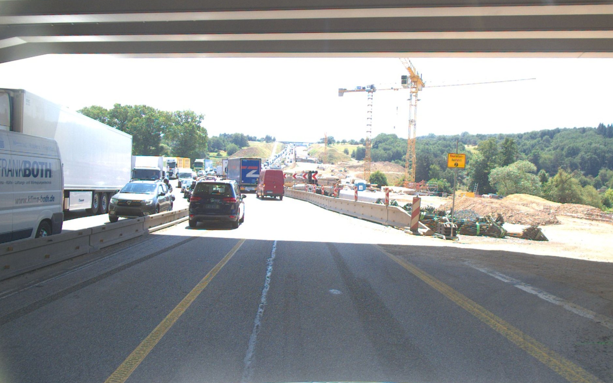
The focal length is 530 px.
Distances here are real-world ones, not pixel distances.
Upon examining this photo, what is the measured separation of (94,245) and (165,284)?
14.1ft

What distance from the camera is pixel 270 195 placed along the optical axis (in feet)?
153

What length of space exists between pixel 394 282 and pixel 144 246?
22.8 feet

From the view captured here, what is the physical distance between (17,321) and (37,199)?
18.5ft

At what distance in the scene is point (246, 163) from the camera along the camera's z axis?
6276 cm

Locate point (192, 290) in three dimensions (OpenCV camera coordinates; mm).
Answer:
(-1645, 1361, 7633)

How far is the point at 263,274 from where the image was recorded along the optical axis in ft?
30.5

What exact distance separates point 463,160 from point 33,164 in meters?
12.3

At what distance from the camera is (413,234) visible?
1764 centimetres

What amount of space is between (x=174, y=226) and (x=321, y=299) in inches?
462

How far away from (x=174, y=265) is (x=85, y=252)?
2.38 meters

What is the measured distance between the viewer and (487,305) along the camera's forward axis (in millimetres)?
7035

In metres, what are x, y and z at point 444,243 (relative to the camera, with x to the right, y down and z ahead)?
(3.89, 1.41, 14.82)

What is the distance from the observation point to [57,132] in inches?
725

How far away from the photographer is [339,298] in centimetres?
734

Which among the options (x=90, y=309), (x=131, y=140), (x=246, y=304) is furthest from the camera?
(x=131, y=140)

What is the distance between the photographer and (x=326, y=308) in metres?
6.72

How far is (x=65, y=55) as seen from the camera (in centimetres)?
1858

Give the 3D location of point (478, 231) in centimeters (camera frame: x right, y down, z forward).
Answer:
(634, 140, 1932)

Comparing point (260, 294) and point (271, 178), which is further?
point (271, 178)

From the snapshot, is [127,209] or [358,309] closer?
[358,309]

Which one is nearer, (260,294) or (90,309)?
(90,309)

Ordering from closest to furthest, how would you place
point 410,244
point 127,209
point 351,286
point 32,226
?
1. point 351,286
2. point 32,226
3. point 410,244
4. point 127,209
